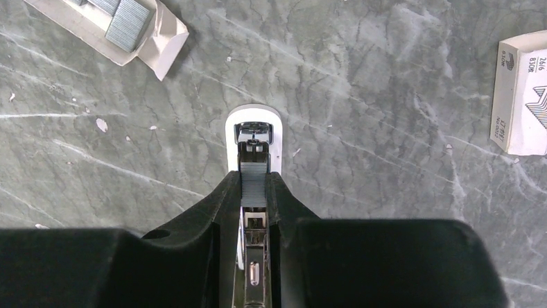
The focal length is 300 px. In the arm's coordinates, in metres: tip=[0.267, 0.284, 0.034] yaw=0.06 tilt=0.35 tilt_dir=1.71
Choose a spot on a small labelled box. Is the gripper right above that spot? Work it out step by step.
Small labelled box: at (523, 112)
Spot straight below the gripper: (254, 177)
Error right in the picture ≈ 0.123 m
Error up in the picture ≈ 0.034 m
Picture right, in the arm's axes = (cos(yaw), sin(yaw)) = (cos(0.06), sin(0.06)) = (0.998, 0.060)
Picture up, in the arm's axes = (-sin(yaw), cos(yaw)) = (-0.060, 0.998)
Move = error right · picture right + error up · picture up = 0.123 · (0.998, 0.060) + 0.034 · (-0.060, 0.998) = (0.121, 0.041) m
Goal = tip + move = (0.267, 0.284) + (0.121, 0.041) = (0.388, 0.325) m
Length of the move = √(0.121² + 0.041²) = 0.128 m
Lined up (within 0.02 m)? 0.128 ≥ 0.02, so no
